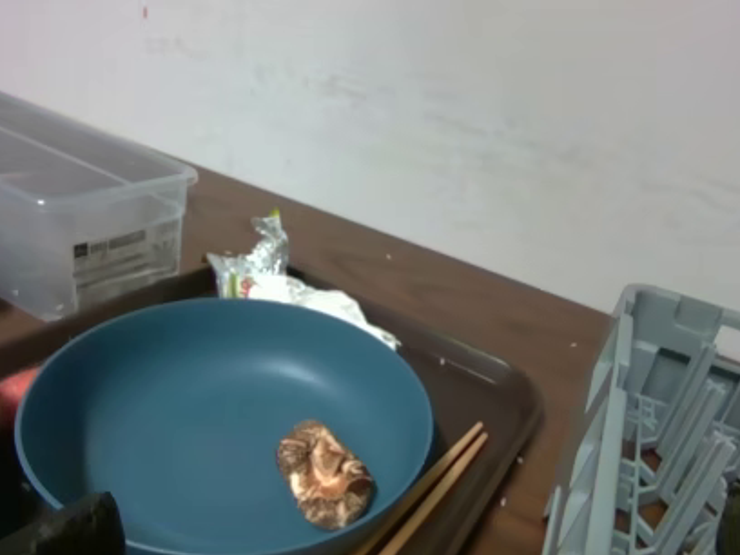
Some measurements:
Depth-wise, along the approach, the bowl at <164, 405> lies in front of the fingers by 223 mm.
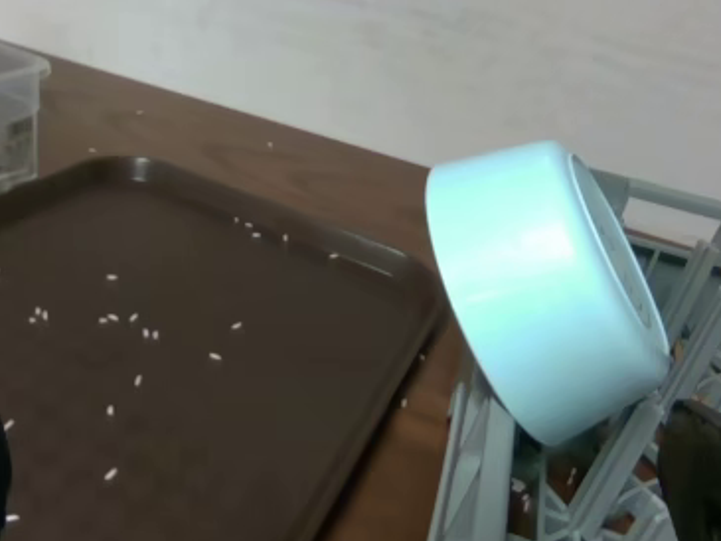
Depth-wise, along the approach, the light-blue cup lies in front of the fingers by 99 mm.
